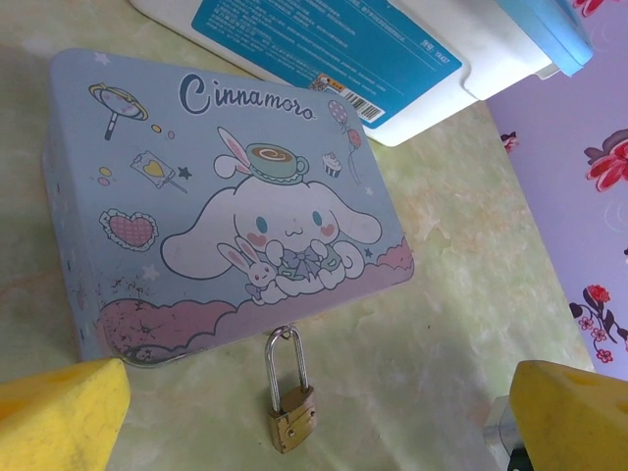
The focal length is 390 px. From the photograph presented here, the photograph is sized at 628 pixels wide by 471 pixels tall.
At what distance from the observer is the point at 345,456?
24.6cm

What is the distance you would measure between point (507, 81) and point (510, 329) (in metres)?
0.269

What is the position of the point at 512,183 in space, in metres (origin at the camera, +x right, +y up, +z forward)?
(0.309, 0.080, 0.597)

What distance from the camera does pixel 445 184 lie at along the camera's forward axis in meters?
0.461

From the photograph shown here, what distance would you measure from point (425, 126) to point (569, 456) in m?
0.334

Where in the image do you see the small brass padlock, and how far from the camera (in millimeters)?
[291, 412], 211 millimeters

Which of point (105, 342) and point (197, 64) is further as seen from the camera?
point (197, 64)

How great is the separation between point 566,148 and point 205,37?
23.61 inches

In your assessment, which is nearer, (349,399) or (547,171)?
(349,399)

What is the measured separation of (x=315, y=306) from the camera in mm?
179

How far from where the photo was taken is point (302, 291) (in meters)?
0.178

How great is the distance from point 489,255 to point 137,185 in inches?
16.66

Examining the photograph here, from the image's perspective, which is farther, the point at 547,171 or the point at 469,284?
the point at 547,171

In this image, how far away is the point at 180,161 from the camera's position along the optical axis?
163mm

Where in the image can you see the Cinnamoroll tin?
[226, 206]

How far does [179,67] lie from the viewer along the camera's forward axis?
18.0 centimetres

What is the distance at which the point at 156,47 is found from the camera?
27.1cm

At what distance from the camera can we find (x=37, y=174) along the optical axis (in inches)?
7.72

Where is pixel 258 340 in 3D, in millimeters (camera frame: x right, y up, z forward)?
(-34, -65, 238)
